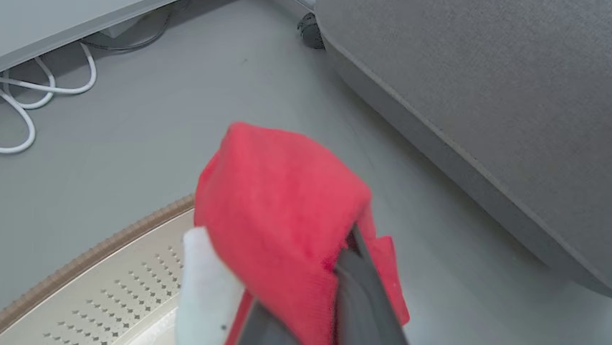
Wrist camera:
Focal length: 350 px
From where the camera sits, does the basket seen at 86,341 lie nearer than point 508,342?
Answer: Yes.
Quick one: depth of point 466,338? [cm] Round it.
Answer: Around 41 centimeters.
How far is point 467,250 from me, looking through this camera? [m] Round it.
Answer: Around 0.47 meters.
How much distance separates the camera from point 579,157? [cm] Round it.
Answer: Around 29 centimeters.
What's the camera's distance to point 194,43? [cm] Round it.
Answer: Around 62 centimeters.
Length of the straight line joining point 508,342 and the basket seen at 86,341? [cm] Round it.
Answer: Around 46 centimeters.
